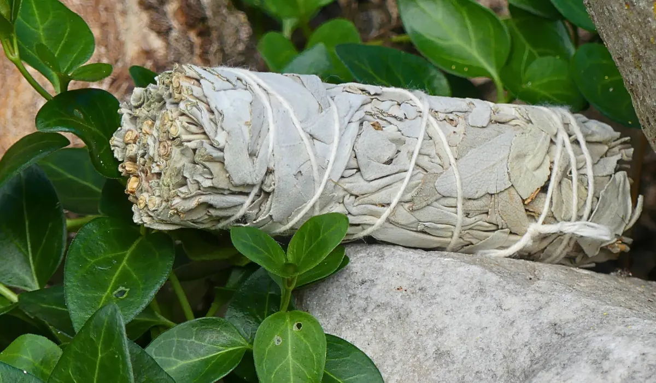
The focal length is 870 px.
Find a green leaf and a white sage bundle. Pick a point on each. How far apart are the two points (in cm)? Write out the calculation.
Green leaf: pixel (115, 268), depth ≈ 23.0 cm
White sage bundle: pixel (374, 163), depth ≈ 23.3 cm
Offset across the image ≈ 7.4 cm
Depth offset = 23.3 - 23.0 = 0.3 cm
Straight-line distance = √(offset across the image² + depth offset²) = √(7.4² + 0.3²) = 7.4 cm
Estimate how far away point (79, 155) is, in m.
0.277
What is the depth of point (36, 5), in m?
0.245
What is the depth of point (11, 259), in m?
0.257
